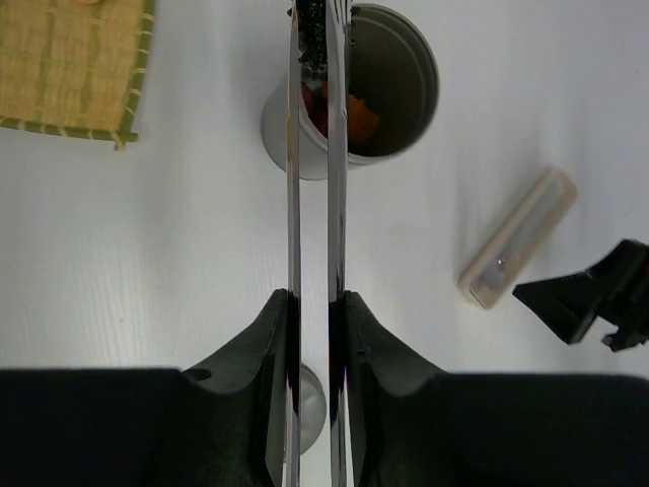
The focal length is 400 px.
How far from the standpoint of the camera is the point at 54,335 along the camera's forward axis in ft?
1.160

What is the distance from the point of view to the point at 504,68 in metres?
0.473

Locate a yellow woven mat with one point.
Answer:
[70,61]

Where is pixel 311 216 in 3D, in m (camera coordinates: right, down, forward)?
(-0.015, -0.032, 0.416)

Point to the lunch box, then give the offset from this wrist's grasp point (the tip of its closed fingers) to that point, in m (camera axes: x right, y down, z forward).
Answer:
(406,70), offset (0.062, -0.152, 0.146)

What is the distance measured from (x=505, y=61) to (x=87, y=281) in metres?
0.517

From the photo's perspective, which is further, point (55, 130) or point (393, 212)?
point (393, 212)

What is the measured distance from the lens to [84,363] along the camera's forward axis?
0.363 meters

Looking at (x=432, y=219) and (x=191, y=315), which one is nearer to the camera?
(x=191, y=315)

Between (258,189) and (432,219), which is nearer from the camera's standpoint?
(258,189)

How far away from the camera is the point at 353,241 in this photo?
1.418 ft

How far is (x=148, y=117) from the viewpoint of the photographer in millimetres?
362

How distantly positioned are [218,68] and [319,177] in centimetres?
14.2

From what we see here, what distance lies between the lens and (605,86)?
0.521 m

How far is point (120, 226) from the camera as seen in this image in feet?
1.189

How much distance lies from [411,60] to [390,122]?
6.1cm

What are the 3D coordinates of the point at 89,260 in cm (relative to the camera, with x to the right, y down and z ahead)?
(-21.5, 1.2, 35.7)

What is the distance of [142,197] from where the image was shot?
0.366 m

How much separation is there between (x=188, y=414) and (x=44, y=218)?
0.386 metres
